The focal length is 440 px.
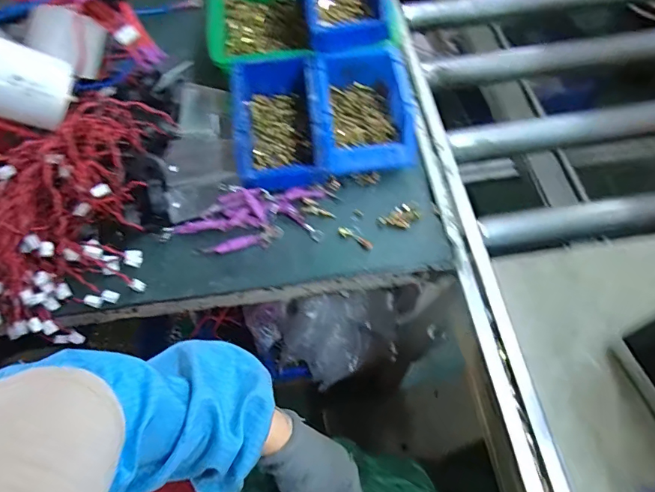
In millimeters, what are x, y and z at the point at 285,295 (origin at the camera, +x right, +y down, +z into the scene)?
(-47, 56, 504)

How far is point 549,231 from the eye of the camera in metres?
0.550

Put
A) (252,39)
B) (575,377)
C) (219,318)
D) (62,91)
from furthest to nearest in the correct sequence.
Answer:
(219,318) → (252,39) → (62,91) → (575,377)

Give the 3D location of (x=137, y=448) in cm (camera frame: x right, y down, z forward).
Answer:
(-13.9, 14.8, 32.6)

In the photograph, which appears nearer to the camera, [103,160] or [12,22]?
[103,160]

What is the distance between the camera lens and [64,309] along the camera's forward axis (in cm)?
47.5

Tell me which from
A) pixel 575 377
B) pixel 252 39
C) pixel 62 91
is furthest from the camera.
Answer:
pixel 252 39

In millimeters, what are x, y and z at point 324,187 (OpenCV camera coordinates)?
(-4, -71, 545)

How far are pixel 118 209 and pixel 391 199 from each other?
1.028ft

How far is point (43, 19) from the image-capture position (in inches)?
20.52

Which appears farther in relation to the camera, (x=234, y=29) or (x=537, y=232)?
(x=234, y=29)

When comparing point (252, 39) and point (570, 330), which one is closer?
point (570, 330)

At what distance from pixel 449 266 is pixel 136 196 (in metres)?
0.364

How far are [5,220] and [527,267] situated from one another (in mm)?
574

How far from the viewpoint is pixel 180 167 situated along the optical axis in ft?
1.778

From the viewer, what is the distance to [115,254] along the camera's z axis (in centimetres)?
48.4

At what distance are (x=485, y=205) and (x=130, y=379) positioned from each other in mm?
820

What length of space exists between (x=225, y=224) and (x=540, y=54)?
1.856 ft

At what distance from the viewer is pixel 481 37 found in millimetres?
1045

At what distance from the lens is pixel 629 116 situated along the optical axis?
662mm

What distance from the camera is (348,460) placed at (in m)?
0.429

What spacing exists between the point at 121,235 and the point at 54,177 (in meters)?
0.089

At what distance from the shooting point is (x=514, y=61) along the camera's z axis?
0.701 meters
